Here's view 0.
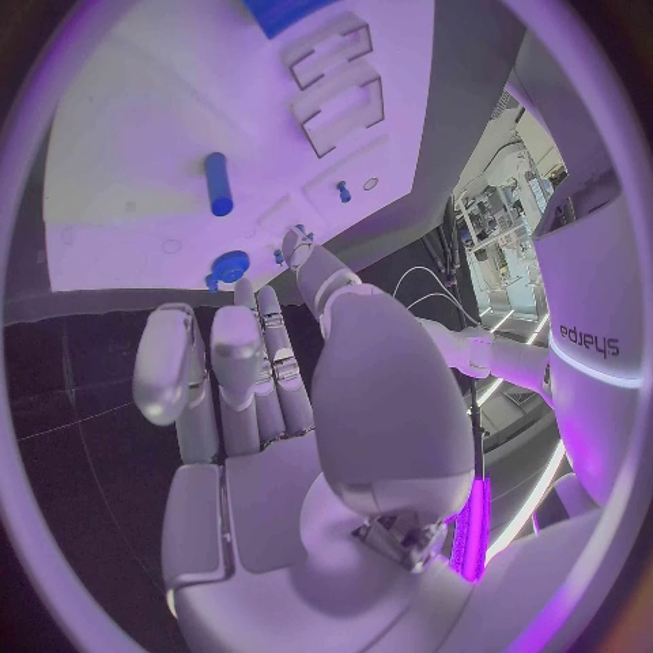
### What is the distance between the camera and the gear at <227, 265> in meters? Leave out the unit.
0.241

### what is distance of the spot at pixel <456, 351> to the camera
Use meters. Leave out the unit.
0.407

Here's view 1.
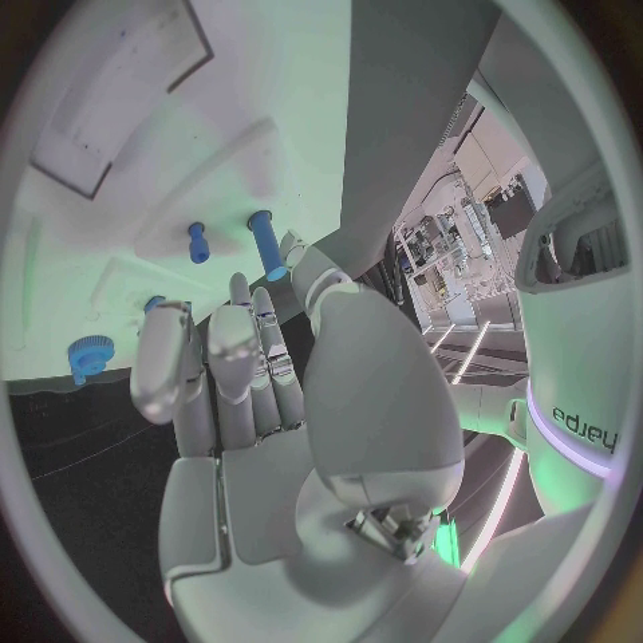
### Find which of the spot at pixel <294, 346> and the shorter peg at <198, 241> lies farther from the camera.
spot at pixel <294, 346>

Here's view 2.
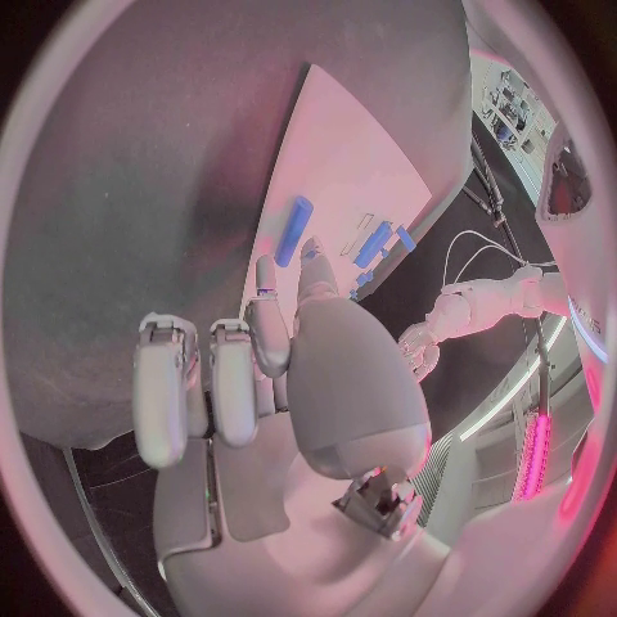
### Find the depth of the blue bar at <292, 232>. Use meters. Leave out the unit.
0.121

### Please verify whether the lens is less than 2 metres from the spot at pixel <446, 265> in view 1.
No

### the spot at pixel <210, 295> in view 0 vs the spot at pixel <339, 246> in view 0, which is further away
spot at pixel <339, 246> in view 0

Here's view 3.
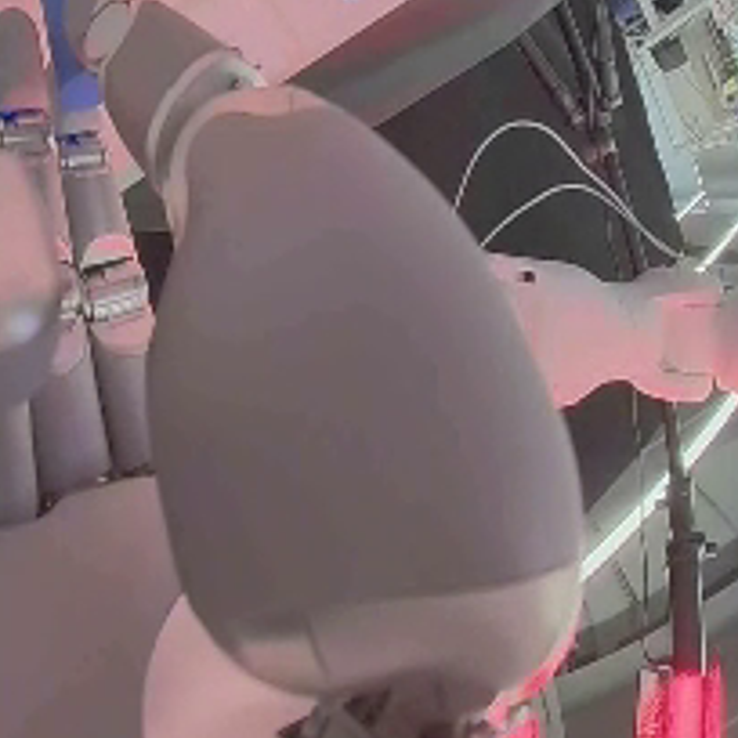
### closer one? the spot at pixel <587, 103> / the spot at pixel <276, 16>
spot at pixel <276, 16>

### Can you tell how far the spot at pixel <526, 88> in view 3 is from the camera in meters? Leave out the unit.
0.730

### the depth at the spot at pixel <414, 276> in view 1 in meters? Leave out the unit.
2.877

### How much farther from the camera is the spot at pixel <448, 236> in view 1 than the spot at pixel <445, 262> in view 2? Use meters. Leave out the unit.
2.061

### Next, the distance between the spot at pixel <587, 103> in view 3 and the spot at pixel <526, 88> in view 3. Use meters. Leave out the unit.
0.102

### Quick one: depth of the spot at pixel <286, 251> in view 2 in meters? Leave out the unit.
0.132

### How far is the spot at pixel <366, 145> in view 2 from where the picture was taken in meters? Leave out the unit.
0.110

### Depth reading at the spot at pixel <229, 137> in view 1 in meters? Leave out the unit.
0.069

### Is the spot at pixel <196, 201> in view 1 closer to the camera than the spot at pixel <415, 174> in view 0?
Yes

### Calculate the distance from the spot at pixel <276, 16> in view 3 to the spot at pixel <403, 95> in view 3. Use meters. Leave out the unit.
0.434

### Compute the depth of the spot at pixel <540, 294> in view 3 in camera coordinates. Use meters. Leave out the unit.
0.463

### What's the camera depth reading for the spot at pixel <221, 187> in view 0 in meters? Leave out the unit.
0.099

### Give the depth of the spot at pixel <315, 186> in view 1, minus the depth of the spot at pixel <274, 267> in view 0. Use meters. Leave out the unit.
-0.210

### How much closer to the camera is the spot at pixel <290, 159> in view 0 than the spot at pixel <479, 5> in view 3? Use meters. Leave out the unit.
0.289

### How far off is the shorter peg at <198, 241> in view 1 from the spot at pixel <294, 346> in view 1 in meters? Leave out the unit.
0.592

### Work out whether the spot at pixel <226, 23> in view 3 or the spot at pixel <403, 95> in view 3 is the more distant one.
spot at pixel <403, 95> in view 3

